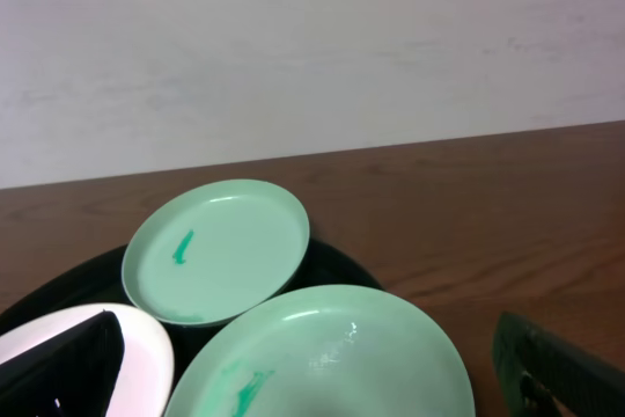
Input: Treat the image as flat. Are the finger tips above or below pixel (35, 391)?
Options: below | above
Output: above
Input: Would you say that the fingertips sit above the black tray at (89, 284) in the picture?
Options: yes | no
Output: no
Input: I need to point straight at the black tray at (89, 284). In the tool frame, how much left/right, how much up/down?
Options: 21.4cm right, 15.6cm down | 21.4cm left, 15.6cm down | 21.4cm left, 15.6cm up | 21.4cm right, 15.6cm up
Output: 21.4cm left, 15.6cm down
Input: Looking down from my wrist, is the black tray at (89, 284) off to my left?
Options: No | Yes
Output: Yes
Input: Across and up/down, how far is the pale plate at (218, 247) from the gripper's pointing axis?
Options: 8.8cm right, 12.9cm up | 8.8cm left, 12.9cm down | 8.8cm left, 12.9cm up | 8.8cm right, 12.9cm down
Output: 8.8cm left, 12.9cm down
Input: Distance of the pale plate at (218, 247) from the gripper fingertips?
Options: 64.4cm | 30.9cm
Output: 30.9cm
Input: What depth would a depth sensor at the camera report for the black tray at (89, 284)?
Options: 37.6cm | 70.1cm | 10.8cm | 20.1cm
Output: 37.6cm
